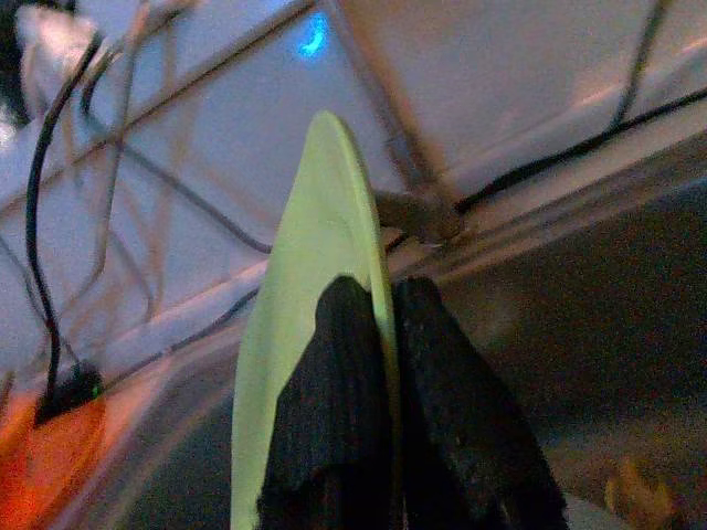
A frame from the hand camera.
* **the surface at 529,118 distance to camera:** 341mm
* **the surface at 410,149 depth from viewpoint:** 302mm
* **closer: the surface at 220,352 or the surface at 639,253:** the surface at 639,253
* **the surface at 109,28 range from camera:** 305mm
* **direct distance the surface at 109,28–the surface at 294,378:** 333mm
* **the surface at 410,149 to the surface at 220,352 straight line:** 221mm
